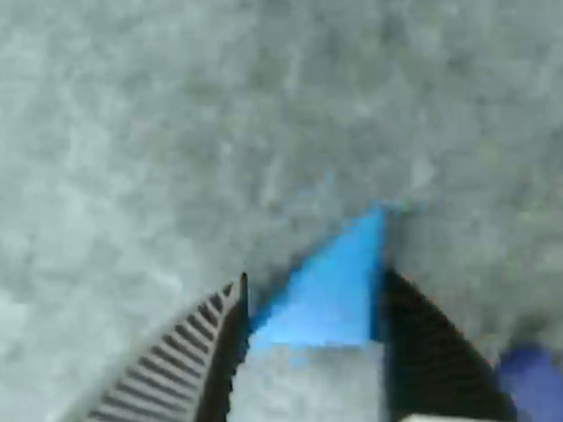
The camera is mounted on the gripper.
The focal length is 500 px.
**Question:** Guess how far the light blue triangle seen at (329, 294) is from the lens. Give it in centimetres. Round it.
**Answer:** 11 cm

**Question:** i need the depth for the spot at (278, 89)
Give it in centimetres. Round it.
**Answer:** 10 cm

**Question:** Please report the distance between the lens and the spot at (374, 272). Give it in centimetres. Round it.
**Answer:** 11 cm

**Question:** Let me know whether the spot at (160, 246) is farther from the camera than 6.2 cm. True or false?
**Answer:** true

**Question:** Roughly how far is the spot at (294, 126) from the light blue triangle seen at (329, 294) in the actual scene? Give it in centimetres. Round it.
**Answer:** 4 cm

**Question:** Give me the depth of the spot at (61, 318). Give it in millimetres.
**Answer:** 119 mm

